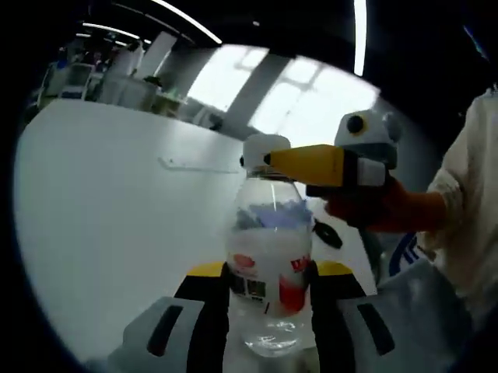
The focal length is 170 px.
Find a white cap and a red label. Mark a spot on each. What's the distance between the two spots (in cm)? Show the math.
White cap: at (258, 144), depth ≈ 9.9 cm
Red label: at (243, 260), depth ≈ 8.7 cm
Difference across the image ≈ 6.9 cm
Depth difference = 9.9 - 8.7 = 1.2 cm
Total distance = √(difference across the image² + depth difference²) = √(6.9² + 1.2²) = 7.0 cm
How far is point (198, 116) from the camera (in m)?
2.604
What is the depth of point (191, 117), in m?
2.567
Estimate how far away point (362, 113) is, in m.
0.150
